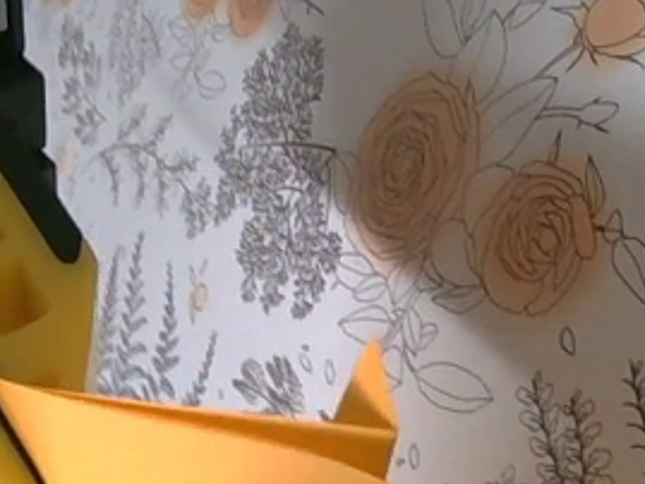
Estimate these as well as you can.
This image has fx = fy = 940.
- Would you say point 428,463 is behind point 166,219, depth-wise, from the camera's view? Write 1 for yes and 0 for no.
- 0
- Where along the depth axis is point 643,319, counting from the camera (millimetres)?
- 140 millimetres
- What's the camera depth reading for point 200,51 (millimetres)?
- 303 millimetres
- Tell me how far into the scene point 634,85 sits, measured from the camera. Use millimetres.
- 151 millimetres
- Estimate how far from the lens point 226,221 is. Use millimetres.
- 260 millimetres
